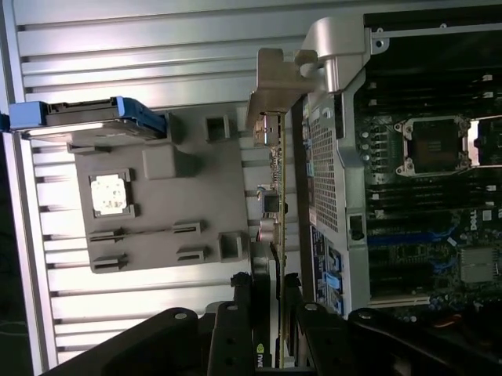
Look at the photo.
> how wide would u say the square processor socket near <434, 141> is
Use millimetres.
82 millimeters
